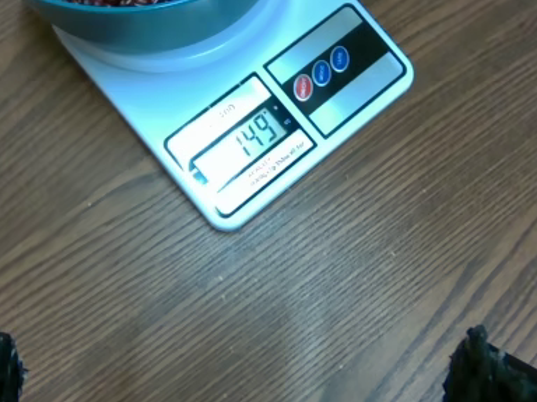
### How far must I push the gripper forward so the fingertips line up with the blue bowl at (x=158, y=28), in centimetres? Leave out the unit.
13.9

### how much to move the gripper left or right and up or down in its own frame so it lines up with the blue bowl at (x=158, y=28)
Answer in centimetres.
3.6 left; 5.3 up

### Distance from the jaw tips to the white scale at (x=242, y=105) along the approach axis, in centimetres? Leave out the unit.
18.3

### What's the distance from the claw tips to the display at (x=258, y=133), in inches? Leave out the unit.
6.9

